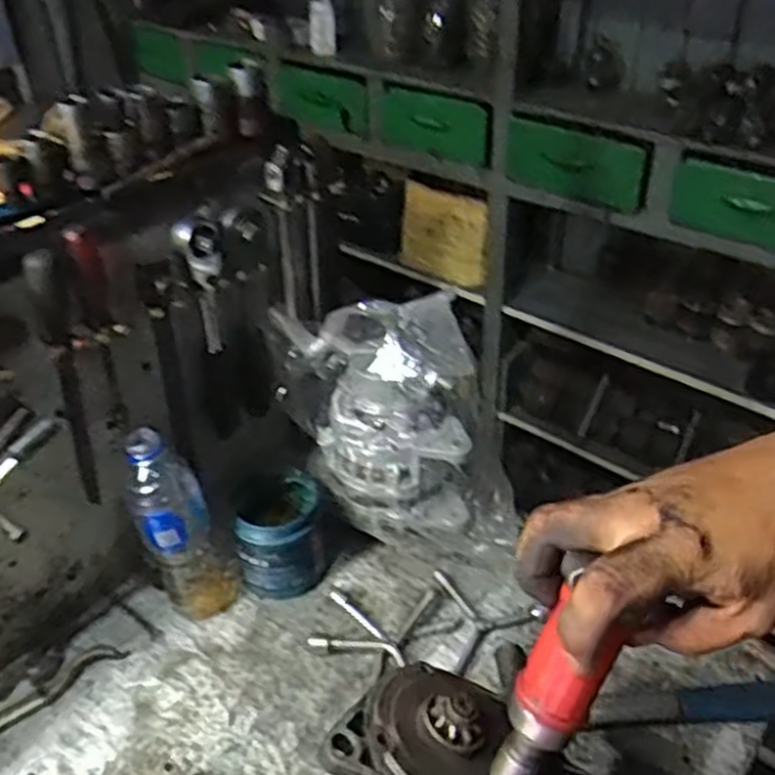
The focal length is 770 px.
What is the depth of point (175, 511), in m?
0.696
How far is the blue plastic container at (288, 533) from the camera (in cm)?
79.0
